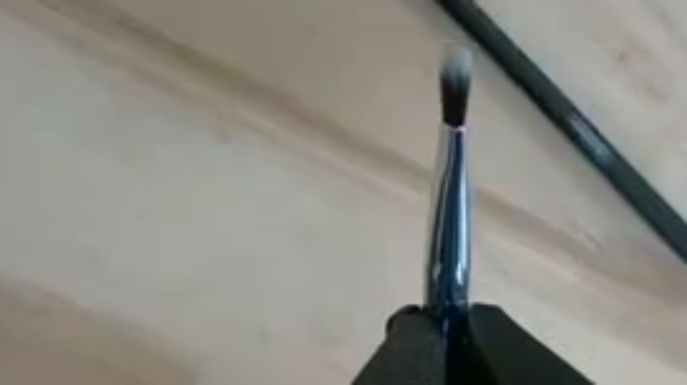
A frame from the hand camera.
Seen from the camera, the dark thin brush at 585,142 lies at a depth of 0.17 metres.
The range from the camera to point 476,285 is 0.18 metres.
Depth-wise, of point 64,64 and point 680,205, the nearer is point 64,64.
